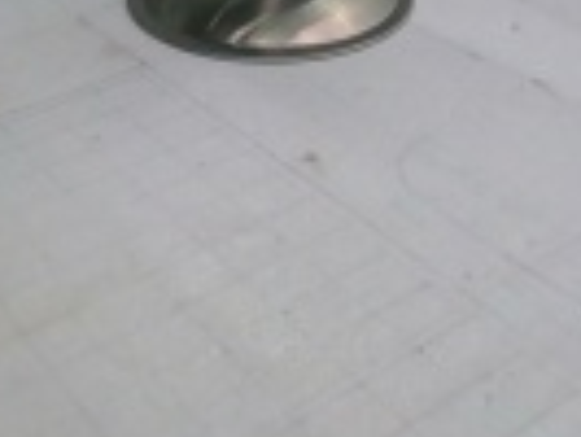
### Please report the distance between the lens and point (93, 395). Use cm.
27.9 cm

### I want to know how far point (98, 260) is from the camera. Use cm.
32.6 cm

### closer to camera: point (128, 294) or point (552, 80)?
point (128, 294)

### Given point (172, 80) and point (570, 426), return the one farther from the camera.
point (172, 80)

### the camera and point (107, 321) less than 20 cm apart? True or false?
false

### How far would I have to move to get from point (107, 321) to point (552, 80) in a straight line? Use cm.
23.6 cm

